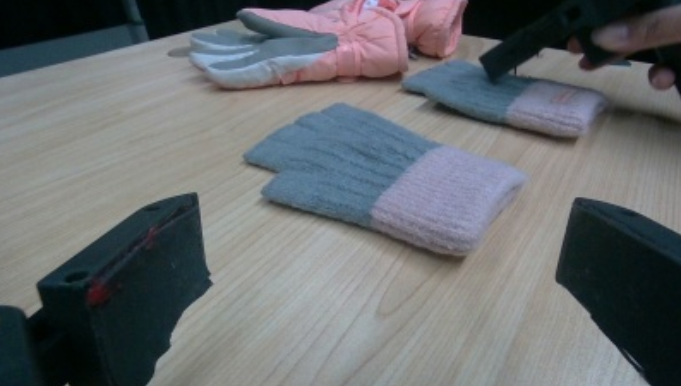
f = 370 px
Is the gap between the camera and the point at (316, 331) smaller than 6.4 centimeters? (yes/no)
No
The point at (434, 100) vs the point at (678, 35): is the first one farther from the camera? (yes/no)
Yes
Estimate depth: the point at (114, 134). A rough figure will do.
Around 28 centimeters
